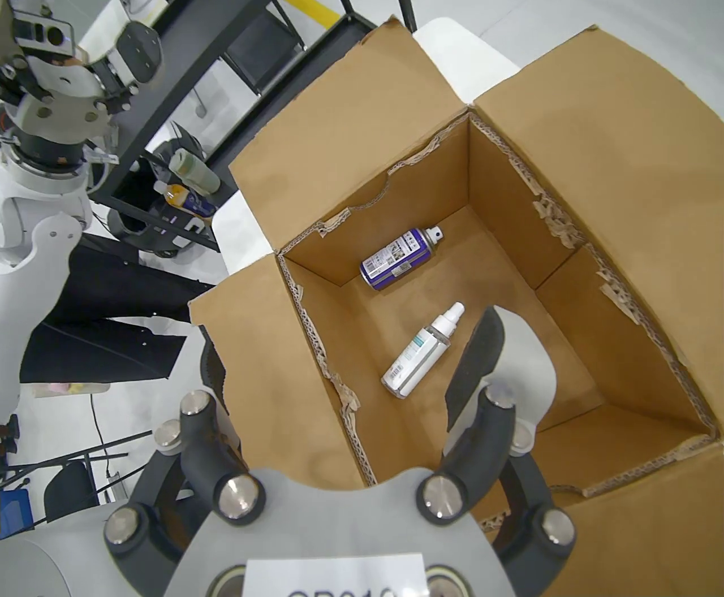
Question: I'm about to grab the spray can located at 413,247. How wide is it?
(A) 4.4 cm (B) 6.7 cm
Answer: (A)

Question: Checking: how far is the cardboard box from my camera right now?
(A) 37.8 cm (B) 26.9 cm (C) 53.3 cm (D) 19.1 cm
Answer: (D)

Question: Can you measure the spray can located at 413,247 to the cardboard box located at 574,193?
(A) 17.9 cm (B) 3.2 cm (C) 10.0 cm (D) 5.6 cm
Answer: (A)

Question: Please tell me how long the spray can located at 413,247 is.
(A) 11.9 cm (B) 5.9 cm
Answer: (A)

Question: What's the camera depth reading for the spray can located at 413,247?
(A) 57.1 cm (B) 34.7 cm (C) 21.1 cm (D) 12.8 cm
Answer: (B)

